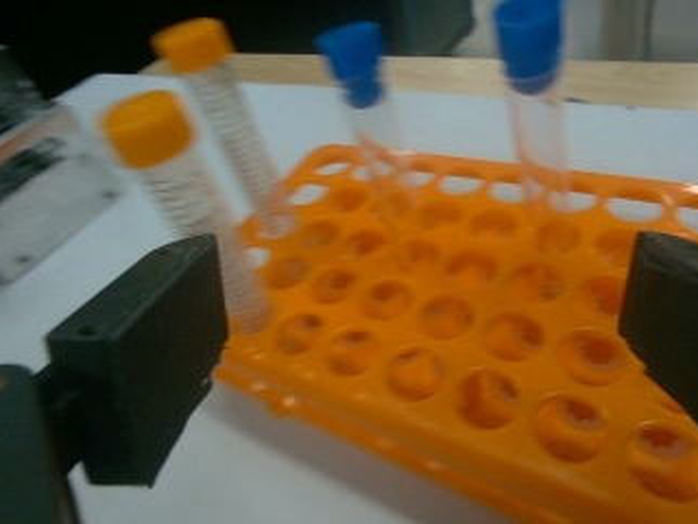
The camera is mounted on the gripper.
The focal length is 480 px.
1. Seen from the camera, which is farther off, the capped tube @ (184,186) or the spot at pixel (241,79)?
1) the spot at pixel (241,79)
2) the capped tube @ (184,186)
1
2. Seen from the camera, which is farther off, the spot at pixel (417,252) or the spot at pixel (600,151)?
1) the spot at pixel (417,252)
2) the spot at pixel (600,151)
2
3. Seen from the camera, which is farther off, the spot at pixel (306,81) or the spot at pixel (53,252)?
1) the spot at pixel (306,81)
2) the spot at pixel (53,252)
1
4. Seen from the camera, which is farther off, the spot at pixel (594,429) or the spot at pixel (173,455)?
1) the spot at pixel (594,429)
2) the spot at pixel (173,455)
2
